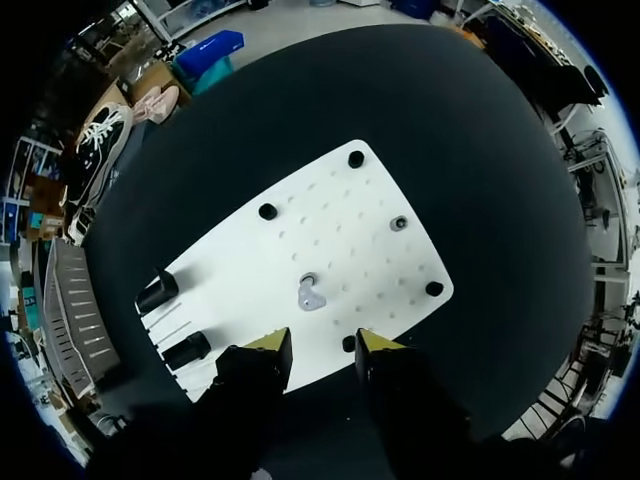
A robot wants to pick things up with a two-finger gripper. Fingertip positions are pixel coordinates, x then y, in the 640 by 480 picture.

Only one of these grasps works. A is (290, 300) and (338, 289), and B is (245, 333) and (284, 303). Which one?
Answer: A

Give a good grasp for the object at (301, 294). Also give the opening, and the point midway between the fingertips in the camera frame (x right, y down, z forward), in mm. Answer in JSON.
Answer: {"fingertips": [[288, 293], [338, 283]], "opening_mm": 38, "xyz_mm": [-8, 27, 152]}

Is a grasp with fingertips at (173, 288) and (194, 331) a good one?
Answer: No

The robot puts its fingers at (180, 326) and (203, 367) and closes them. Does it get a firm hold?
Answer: Yes

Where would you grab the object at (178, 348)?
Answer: [[179, 326], [203, 367]]

